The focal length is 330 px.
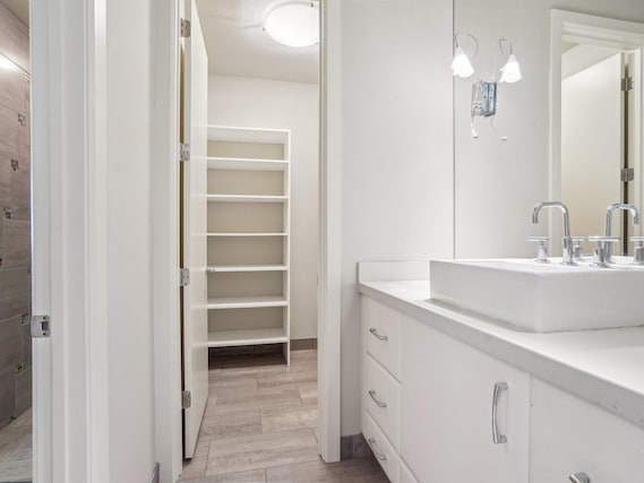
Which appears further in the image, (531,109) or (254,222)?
(254,222)

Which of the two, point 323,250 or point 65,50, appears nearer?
point 65,50

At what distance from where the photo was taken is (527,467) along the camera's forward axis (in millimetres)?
623

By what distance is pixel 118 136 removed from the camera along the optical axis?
0.95m

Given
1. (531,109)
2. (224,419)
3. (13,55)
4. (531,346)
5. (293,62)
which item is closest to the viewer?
(531,346)

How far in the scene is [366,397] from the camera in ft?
4.92

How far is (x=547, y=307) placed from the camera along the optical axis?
71 cm

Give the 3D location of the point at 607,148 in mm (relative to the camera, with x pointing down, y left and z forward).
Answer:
(-239, -735, 857)

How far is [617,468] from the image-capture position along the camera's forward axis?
47 centimetres

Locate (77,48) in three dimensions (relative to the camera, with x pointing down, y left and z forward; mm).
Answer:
(-418, 528, 699)

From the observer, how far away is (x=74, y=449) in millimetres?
710

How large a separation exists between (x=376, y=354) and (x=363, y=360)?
18cm

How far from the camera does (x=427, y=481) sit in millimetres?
985

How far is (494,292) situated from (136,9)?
1432mm

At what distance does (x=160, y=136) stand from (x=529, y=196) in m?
1.44

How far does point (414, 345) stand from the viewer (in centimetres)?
106

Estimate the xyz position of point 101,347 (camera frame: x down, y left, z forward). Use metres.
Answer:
(0.25, 0.52, 0.77)

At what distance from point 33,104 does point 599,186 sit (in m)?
1.39

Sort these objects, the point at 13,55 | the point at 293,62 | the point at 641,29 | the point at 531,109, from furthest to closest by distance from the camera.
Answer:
the point at 293,62
the point at 13,55
the point at 531,109
the point at 641,29

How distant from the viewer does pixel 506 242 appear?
1.24 metres

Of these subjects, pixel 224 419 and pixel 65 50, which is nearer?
pixel 65 50

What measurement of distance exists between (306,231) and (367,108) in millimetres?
1641

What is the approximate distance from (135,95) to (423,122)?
1247 millimetres
